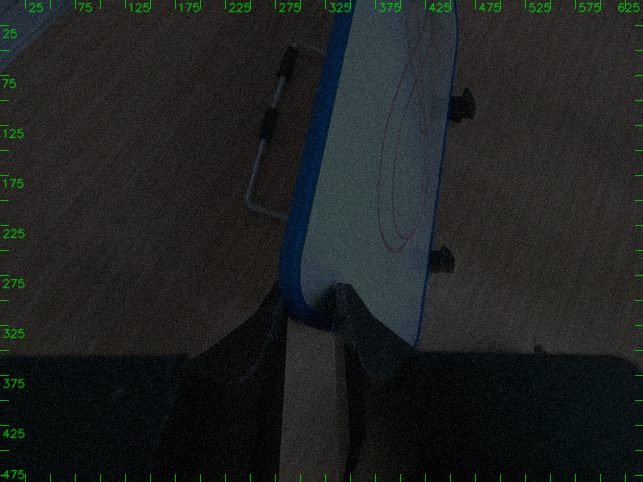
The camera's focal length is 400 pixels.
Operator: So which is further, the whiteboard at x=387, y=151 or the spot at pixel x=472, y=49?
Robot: I think the spot at pixel x=472, y=49.
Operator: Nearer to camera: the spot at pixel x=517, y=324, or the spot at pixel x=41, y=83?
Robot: The spot at pixel x=41, y=83 is closest.
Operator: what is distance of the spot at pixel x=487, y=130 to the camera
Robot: 38.2cm.
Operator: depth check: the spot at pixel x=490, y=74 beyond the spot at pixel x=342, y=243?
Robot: yes
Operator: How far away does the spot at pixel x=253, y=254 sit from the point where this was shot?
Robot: 29.0cm or so.
